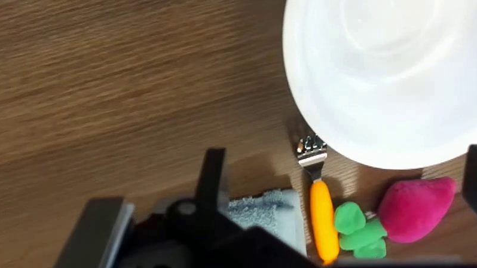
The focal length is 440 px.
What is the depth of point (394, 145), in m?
0.312
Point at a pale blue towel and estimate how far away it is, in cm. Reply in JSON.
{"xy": [270, 210], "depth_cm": 36.5}
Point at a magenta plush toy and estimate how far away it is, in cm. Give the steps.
Position in the image: (416, 201)
Edges: (377, 214), (448, 208)
Size in the image = √((448 − 377)² + (214 − 208)²) = 71 px
Physical size ≈ 6.1 cm
Depth = focal length × physical size ÷ size in the image = 440 × 6.1 ÷ 71 = 37.8 cm
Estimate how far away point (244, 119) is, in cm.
33.8
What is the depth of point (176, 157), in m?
0.337
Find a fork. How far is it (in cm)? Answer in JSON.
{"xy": [310, 148], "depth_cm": 36.2}
